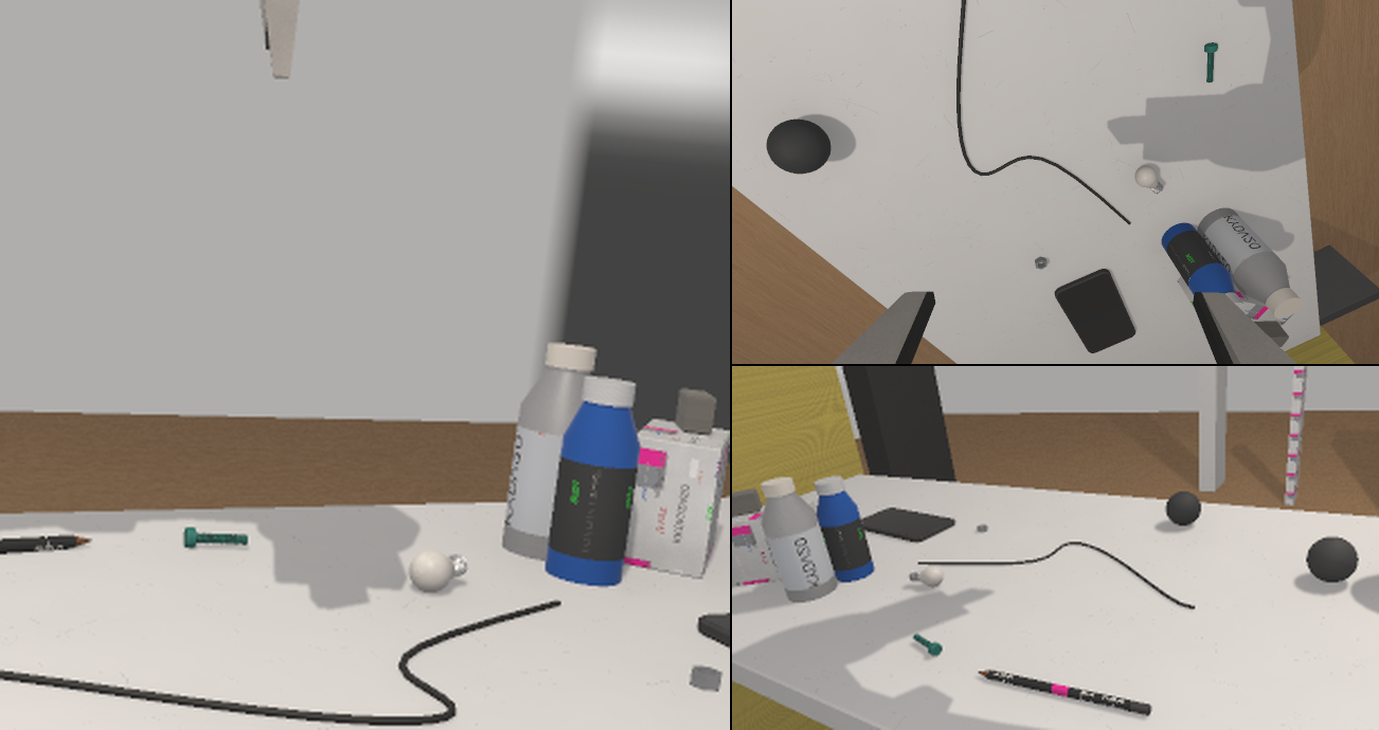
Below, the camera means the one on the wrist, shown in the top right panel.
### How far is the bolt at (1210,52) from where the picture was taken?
36.4 cm

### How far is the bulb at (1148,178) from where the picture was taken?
41.4 cm

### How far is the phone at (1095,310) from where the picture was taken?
53.4 cm

